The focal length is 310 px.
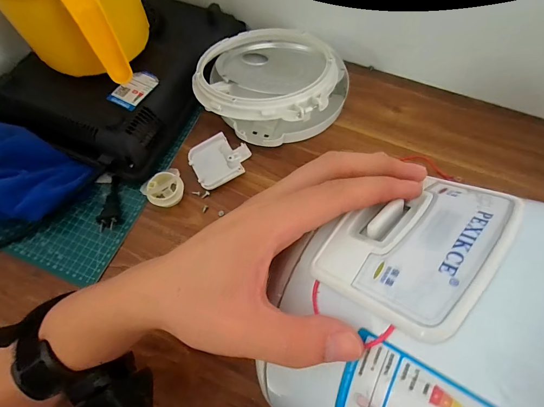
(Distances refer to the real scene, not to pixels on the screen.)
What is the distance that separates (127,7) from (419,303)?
1.538 feet

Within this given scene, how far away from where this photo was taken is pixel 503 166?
0.44m

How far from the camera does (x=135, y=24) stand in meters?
0.43

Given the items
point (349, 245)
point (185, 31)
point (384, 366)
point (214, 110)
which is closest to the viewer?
point (384, 366)

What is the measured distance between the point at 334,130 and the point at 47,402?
0.43 m

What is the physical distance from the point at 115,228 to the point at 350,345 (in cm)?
35.3

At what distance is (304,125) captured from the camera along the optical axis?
0.47m

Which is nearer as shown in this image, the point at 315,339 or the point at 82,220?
the point at 315,339

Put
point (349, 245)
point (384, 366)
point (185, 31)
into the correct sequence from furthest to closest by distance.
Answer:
point (185, 31) > point (349, 245) > point (384, 366)

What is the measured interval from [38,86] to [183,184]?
26.6 centimetres

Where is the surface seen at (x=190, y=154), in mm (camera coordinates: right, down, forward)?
(-113, -69, 440)

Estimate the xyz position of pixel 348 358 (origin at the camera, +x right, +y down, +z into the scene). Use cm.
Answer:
(3.3, 6.7, 13.7)

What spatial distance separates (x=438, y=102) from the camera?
48.9 centimetres

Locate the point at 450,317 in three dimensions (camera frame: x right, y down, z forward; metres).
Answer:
(0.071, 0.046, 0.125)

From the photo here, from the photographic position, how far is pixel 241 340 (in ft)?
0.47

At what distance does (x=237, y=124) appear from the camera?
1.507ft

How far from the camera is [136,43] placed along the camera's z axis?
435mm

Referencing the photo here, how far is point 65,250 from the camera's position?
15.45 inches

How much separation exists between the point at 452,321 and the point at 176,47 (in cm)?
50.4

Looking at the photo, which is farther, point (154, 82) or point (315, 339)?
point (154, 82)

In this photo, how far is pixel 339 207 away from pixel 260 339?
7.5 cm

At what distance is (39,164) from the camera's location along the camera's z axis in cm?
40.4

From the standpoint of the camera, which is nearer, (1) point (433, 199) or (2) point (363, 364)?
(2) point (363, 364)
